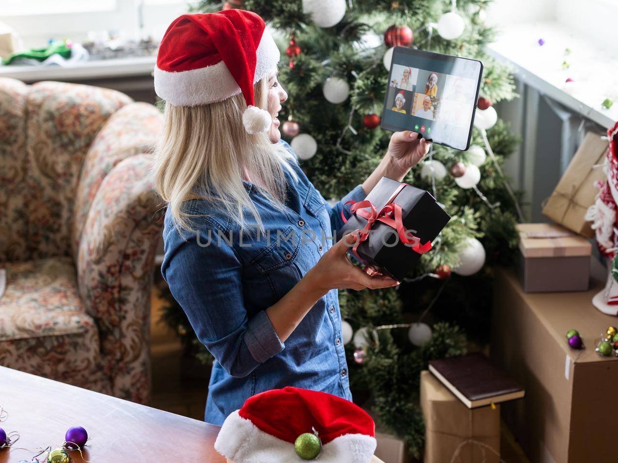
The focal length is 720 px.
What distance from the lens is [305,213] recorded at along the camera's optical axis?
1.27 meters

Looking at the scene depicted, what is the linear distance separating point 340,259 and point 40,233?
1.57m

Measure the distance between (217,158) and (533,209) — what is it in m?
1.47

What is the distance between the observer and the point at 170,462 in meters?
1.02

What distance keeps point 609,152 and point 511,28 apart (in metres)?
0.95

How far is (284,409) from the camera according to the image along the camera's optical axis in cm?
89

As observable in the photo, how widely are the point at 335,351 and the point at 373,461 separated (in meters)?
0.47

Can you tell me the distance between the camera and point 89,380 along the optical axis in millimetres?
1918

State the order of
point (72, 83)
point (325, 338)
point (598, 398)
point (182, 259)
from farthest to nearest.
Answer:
point (72, 83), point (598, 398), point (325, 338), point (182, 259)

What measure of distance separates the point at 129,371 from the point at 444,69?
1.17m

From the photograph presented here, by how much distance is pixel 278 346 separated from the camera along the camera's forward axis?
112 cm

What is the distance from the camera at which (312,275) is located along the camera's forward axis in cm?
110

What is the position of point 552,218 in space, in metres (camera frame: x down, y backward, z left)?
(-0.03, -1.94, -0.66)

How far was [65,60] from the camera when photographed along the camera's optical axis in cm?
271

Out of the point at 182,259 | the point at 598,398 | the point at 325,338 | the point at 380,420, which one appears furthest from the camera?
the point at 380,420

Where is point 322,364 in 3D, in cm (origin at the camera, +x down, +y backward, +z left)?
(24, -128, -2)

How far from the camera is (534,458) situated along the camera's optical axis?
1904 millimetres

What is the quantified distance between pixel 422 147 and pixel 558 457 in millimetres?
864

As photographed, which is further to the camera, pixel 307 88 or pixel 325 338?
pixel 307 88

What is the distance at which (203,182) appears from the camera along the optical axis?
1123 millimetres

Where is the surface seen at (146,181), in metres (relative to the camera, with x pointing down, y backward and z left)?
(-0.13, -1.87, 0.43)

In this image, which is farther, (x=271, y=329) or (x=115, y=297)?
(x=115, y=297)

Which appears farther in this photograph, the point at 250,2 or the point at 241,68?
the point at 250,2
